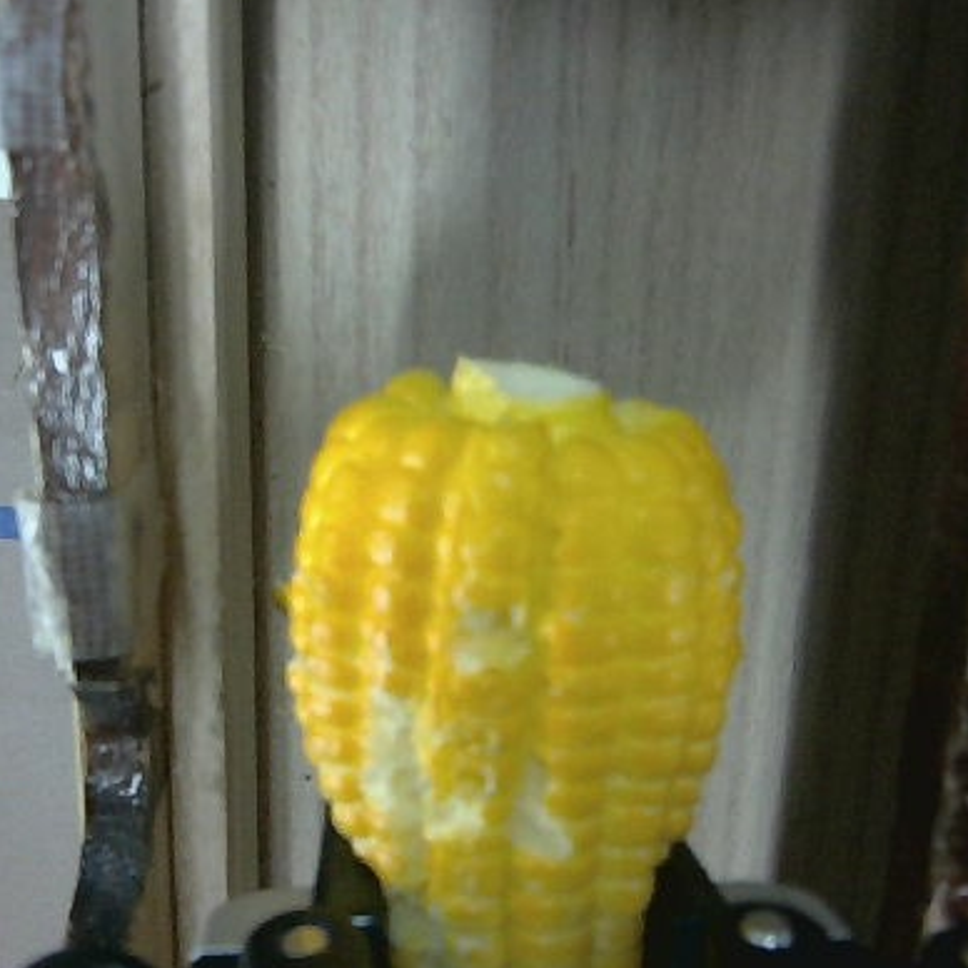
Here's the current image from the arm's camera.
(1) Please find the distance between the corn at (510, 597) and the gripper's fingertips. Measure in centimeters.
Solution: 6.6
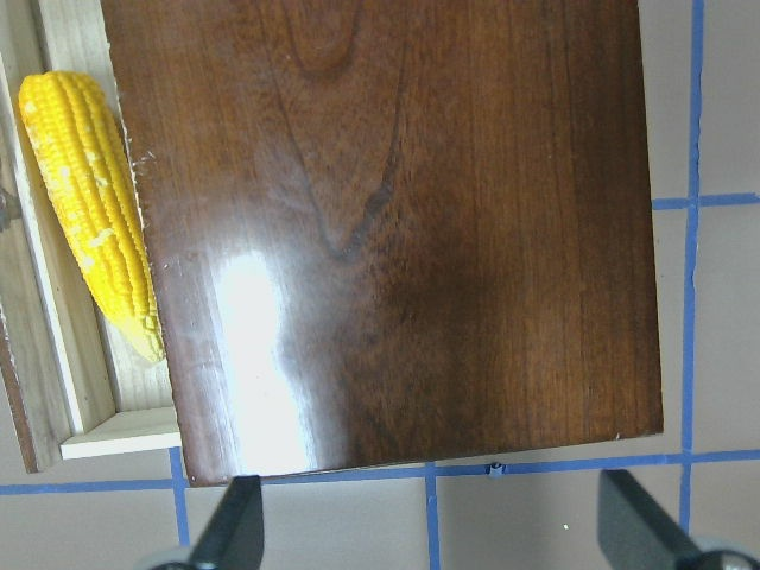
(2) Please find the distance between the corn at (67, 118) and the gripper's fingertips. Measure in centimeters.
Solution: 28.9
